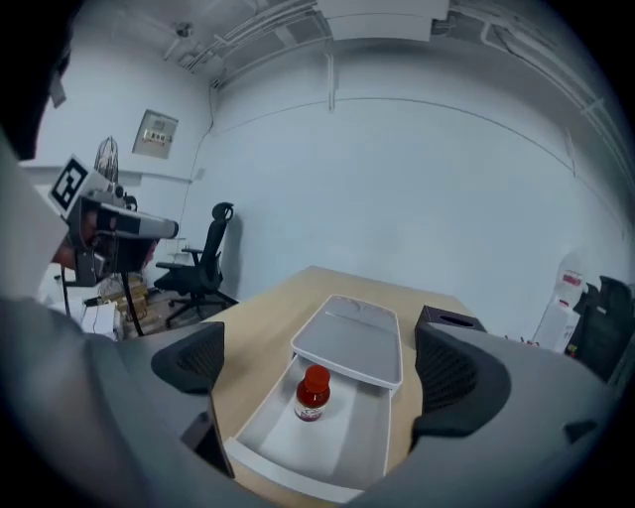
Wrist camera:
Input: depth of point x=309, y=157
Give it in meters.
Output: Around 1.055 meters.
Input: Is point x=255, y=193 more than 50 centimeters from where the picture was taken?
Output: Yes.
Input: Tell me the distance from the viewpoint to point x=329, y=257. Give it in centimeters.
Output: It's about 108.6 centimeters away.
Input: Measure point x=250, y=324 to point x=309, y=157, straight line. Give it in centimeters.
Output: roughly 116.7 centimeters
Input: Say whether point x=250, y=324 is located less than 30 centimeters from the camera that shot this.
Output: No.
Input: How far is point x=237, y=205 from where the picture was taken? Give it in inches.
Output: Maybe 54.4 inches.
